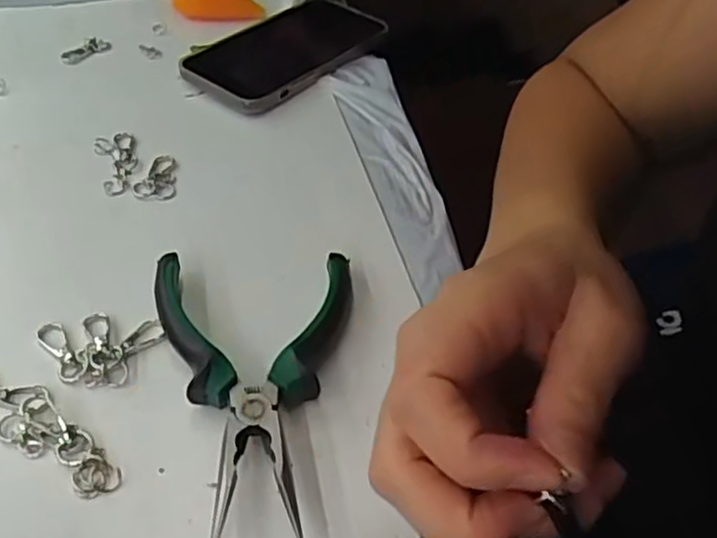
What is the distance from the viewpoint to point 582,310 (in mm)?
211

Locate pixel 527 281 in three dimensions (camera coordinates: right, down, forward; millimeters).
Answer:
(49, 4, 209)

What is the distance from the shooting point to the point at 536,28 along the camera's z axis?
69.08 inches

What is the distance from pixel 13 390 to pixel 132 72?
29.9 centimetres

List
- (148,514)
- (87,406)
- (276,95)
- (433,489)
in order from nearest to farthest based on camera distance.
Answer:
(433,489)
(148,514)
(87,406)
(276,95)

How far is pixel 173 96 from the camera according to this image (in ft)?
1.627

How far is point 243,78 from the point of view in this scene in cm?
48.4

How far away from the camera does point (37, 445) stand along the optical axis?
29.2cm

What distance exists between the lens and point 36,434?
0.963 feet

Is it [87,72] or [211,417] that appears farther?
[87,72]

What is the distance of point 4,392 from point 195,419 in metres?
0.087

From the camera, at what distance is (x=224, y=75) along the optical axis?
483 millimetres

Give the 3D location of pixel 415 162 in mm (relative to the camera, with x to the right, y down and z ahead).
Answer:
(36, -68, 451)

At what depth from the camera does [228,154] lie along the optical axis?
465 millimetres

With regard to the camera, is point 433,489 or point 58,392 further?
point 58,392

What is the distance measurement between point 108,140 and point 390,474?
336 mm

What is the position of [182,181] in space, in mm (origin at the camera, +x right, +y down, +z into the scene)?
(-108, -54, 426)

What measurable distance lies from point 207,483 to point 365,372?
0.291 ft

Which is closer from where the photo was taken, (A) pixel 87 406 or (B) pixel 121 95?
(A) pixel 87 406

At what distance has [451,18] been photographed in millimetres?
1648

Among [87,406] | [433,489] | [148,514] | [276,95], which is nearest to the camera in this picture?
[433,489]

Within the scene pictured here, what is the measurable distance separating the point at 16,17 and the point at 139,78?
0.460 feet

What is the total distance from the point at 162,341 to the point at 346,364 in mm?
89
